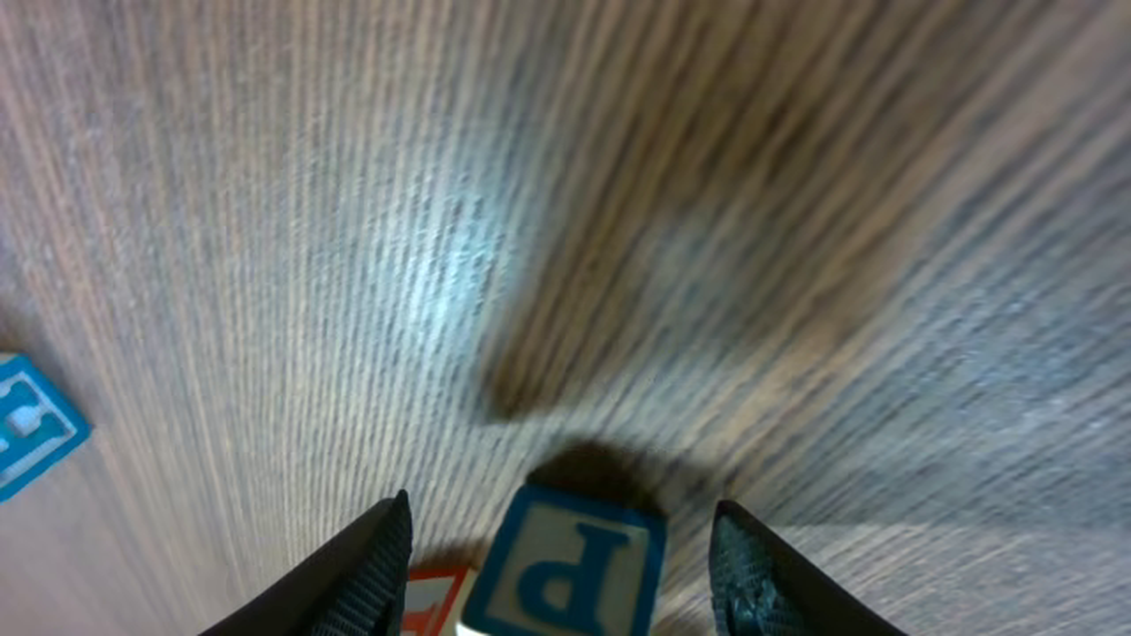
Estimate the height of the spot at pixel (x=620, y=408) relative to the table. 0.0 centimetres
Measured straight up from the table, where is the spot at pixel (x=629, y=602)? 1.6 centimetres
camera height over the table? 6.5 centimetres
